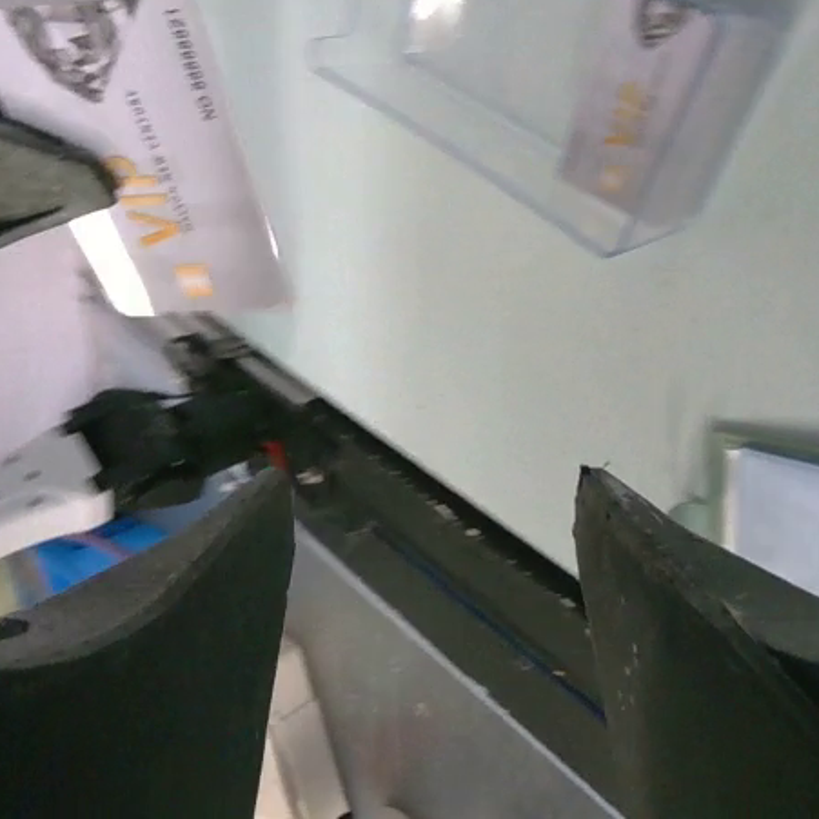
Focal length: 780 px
Would a person facing the camera see the pale credit card at [100, 73] to the right of the whitish credit card at [658, 33]?

yes

With only leftward moves allowed in the camera's view, which of the pale credit card at [100, 73] or the whitish credit card at [658, 33] should be moved to close the gap between them?

the whitish credit card

Does the pale credit card at [100, 73] fail to be farther from the camera than the whitish credit card at [658, 33]?

yes

